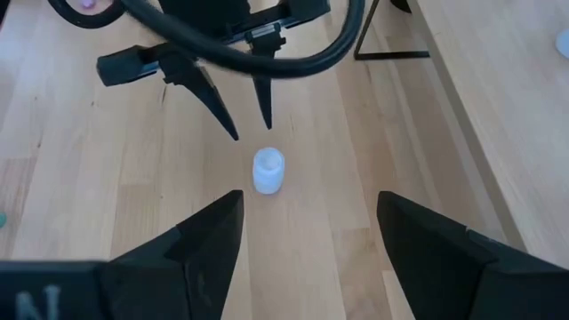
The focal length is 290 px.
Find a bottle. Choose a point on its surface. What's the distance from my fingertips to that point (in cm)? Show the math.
Where the fingertips would meet: pixel (313, 206), depth ~ 10.9 cm
Bottle: pixel (269, 171), depth ~ 28.4 cm
Forward = object depth - fingertip depth = 28.4 - 10.9 = 17.5 cm
Right of the fingertips ~ -2.6 cm
Down from the fingertips ~ -0.5 cm
Total distance = sqrt(forward**2 + right**2 + down**2) = sqrt(17.5**2 + (-2.6)**2 + (-0.5)**2) = 17.7 cm
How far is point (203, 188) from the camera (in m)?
0.330
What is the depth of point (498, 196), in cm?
20.0
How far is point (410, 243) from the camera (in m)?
0.085
